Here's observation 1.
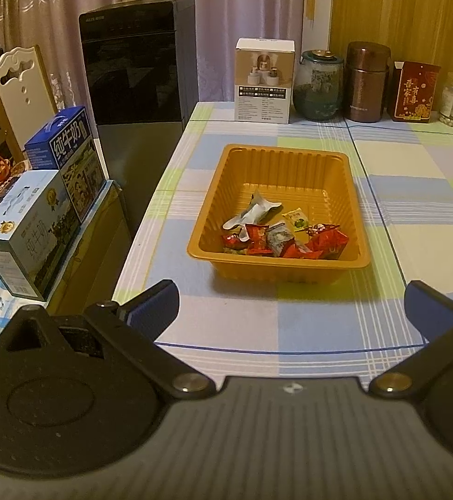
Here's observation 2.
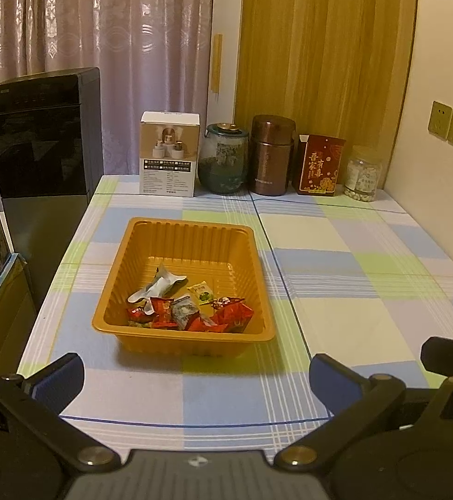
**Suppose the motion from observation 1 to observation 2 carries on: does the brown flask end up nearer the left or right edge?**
left

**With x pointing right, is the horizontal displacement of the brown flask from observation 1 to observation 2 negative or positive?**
negative

